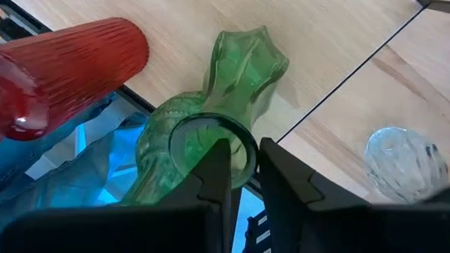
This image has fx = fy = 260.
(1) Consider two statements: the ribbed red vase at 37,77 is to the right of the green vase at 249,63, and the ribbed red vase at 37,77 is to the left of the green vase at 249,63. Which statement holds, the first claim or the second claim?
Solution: The second claim
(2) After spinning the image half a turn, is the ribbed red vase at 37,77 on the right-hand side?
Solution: Yes
